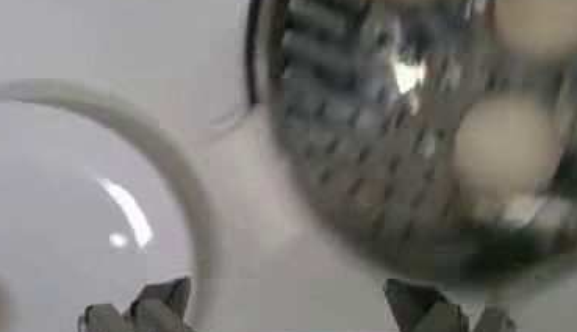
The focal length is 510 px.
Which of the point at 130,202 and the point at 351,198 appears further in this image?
the point at 130,202

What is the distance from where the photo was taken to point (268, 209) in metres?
0.518

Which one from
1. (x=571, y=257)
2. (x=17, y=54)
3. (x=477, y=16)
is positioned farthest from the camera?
(x=17, y=54)

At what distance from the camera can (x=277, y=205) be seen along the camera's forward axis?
519mm

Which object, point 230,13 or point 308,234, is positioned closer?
point 230,13

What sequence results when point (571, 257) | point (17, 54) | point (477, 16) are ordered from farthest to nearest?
point (17, 54) > point (477, 16) > point (571, 257)

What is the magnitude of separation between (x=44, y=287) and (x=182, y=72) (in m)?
0.245

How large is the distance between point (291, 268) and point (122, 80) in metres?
0.252

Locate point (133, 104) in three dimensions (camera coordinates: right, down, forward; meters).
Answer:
(-0.146, -0.058, 0.476)

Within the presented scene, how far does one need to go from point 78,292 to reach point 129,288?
4.8cm

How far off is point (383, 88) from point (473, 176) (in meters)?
0.089

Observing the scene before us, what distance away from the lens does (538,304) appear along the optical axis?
0.594 metres

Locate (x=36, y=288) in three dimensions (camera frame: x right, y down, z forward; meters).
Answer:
(-0.243, 0.118, 0.481)

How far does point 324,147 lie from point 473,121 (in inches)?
4.17

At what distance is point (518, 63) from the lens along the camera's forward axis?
1.264 ft

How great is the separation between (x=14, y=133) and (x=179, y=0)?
0.191 m

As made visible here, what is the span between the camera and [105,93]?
470 millimetres

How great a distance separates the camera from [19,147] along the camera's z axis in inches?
17.81

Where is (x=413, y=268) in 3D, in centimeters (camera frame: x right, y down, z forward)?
(7.9, 6.5, 32.9)

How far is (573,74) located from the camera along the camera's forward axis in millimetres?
394

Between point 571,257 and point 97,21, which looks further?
point 97,21

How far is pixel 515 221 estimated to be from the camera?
0.362m

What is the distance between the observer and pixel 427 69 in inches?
14.72
